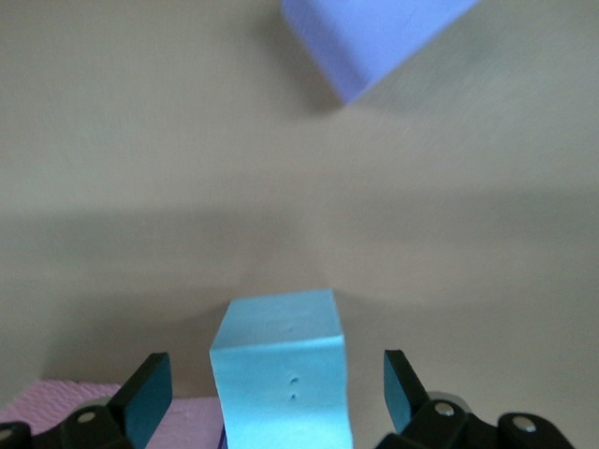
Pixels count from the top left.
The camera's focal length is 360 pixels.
> dist the purple foam cube at x=370, y=36 to the surface at x=314, y=313? Answer in centimetres. Leave out the unit.
12.6
> hey which is further back, the purple foam cube at x=370, y=36 or the surface at x=130, y=395
purple foam cube at x=370, y=36
> How far is the surface at x=80, y=250 located from the surface at x=20, y=310? Answer in centimetres. Leave out the unit.
5.6
